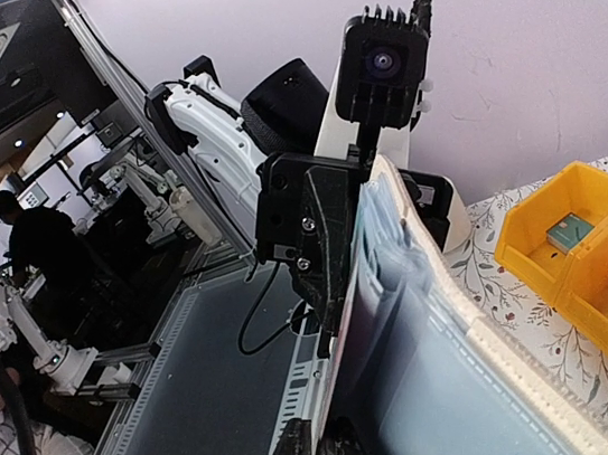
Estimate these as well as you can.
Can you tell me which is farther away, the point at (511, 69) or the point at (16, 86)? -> The point at (16, 86).
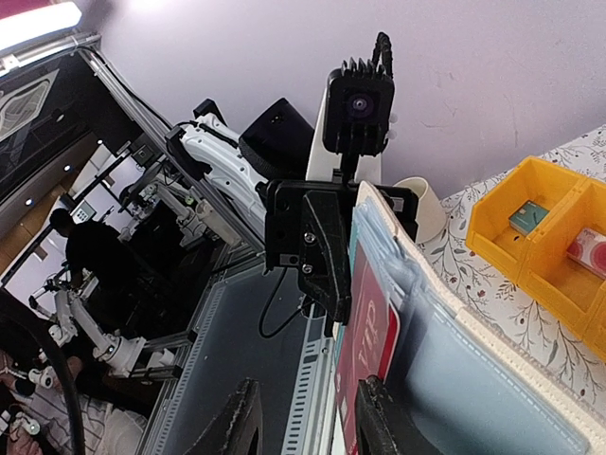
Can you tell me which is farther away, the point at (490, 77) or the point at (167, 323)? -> The point at (167, 323).
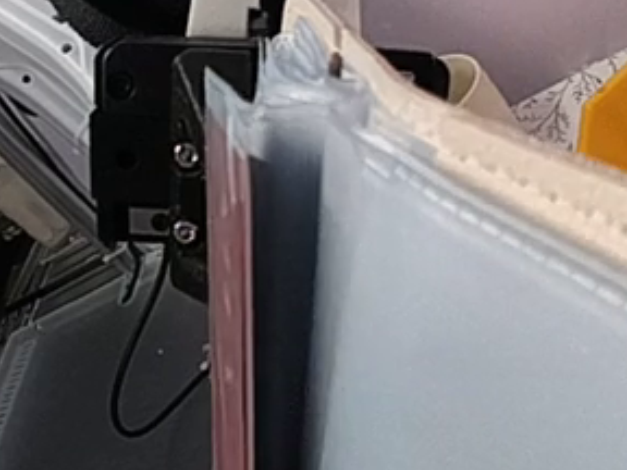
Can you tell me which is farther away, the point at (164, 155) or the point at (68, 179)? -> The point at (68, 179).
